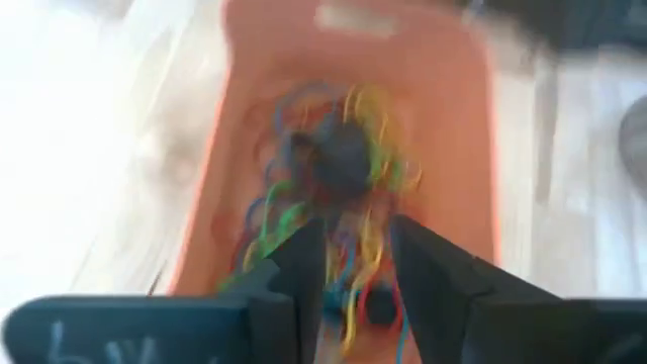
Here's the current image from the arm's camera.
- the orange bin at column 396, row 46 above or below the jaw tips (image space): above
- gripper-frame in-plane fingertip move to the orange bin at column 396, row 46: right by 3 cm; up by 6 cm
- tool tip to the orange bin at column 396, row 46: 14 cm
